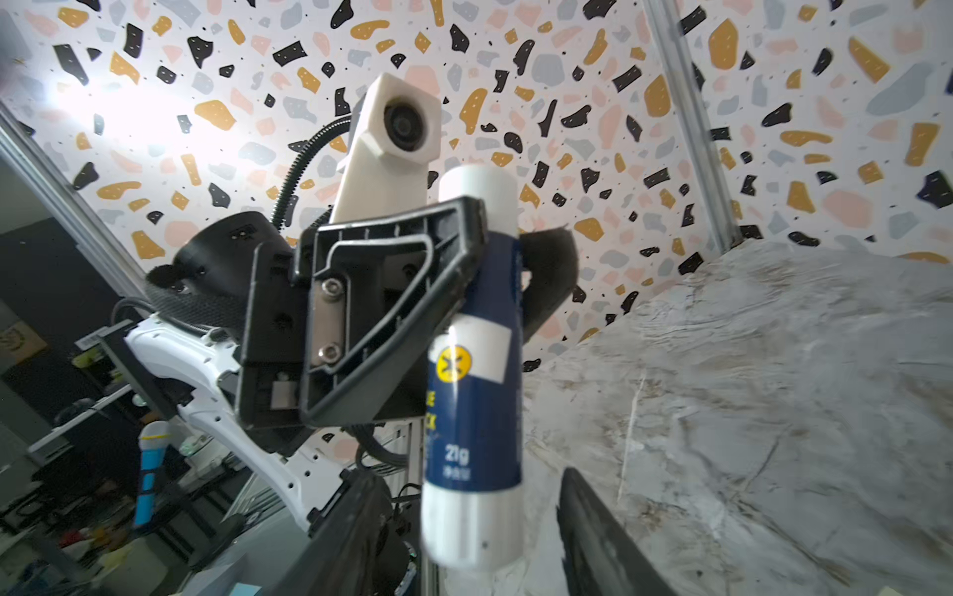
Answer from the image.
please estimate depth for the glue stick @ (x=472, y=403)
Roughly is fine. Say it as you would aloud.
eight centimetres
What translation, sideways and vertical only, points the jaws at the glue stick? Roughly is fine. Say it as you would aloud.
right zero centimetres, up three centimetres
